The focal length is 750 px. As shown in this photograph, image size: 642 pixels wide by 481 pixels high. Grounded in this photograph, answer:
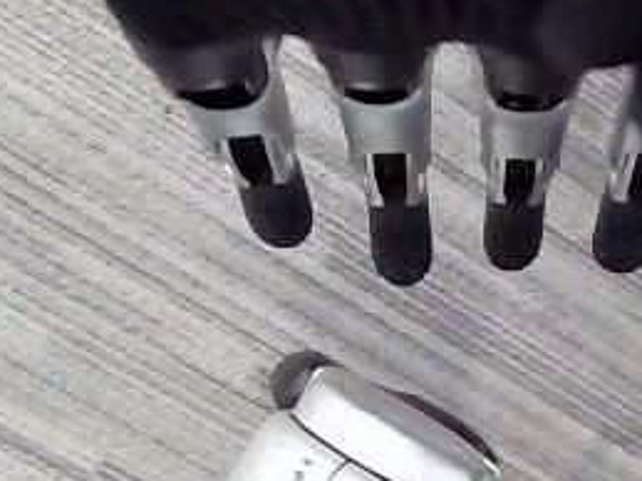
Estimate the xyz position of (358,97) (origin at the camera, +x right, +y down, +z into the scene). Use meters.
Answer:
(0.008, -0.026, 0.144)

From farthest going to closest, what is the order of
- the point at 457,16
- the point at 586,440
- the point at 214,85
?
1. the point at 586,440
2. the point at 214,85
3. the point at 457,16

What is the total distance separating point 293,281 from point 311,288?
14mm

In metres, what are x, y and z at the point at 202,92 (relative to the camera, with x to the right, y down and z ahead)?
(-0.018, -0.022, 0.130)

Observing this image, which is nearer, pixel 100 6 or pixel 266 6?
pixel 266 6

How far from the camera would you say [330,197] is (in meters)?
0.603

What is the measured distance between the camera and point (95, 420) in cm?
60.9

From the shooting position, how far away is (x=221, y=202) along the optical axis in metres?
0.616

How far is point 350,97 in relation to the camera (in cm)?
14.6

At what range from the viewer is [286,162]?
0.514ft

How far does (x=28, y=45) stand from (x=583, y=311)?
1.511 ft

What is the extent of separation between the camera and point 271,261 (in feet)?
1.985

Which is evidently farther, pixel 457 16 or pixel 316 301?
pixel 316 301

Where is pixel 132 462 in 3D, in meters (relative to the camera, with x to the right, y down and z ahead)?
(-0.142, 0.172, 0.601)

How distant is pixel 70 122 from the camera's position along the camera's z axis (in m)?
0.636

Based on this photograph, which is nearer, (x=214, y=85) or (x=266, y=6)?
(x=266, y=6)

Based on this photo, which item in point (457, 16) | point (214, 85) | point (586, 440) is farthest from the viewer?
point (586, 440)

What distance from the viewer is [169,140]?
626 mm

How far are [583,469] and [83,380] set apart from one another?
15.32 inches

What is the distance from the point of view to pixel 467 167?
22.85 inches

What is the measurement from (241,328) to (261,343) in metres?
0.019
